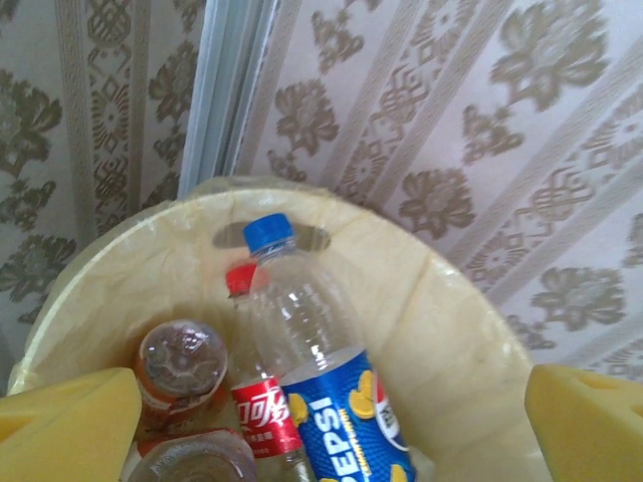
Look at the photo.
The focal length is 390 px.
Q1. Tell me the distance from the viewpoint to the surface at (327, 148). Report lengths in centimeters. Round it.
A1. 37 centimeters

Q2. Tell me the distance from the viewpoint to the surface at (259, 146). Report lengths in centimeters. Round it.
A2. 40 centimeters

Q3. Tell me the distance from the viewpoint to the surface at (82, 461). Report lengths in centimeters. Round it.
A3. 7 centimeters

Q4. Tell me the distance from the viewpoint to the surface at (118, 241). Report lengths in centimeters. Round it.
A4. 19 centimeters

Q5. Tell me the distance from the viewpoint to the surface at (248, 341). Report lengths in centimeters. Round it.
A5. 27 centimeters

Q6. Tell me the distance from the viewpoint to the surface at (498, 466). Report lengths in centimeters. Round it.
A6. 23 centimeters

